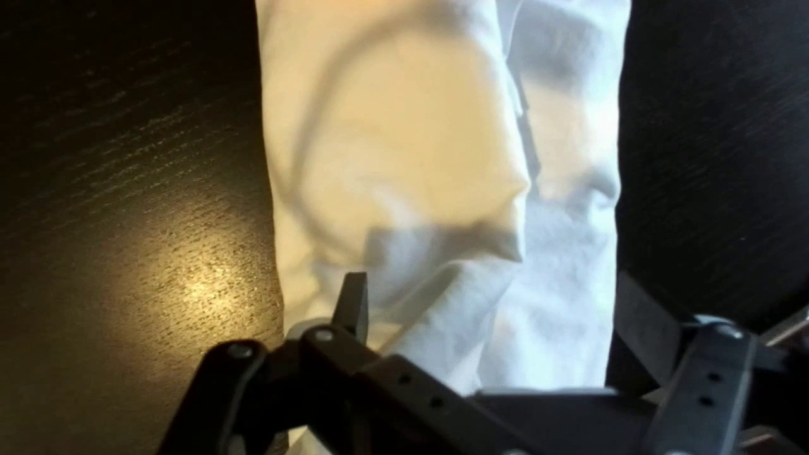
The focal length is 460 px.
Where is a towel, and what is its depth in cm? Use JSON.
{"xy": [439, 100], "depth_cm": 18.8}
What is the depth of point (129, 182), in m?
0.222
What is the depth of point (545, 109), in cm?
20.9
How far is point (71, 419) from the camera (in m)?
0.236
